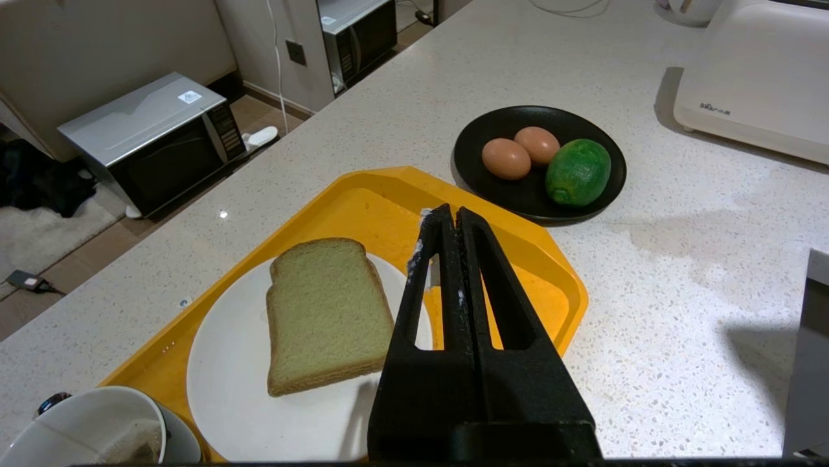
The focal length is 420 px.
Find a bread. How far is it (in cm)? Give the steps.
Pixel: (329, 316)
Opposite edges: (269, 324), (385, 297)
Apparent size = sqrt((385 - 269)^2 + (324 - 297)^2) = 119 px
Physical size ≈ 10.3 cm
Depth = focal length * physical size / apparent size = 420 * 10.3 / 119 = 36.4 cm
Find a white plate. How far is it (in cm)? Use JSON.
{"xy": [306, 425], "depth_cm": 33.1}
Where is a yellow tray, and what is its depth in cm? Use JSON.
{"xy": [364, 209], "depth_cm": 48.5}
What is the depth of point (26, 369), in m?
0.373
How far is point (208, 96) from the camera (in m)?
1.681
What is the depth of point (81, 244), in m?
1.609
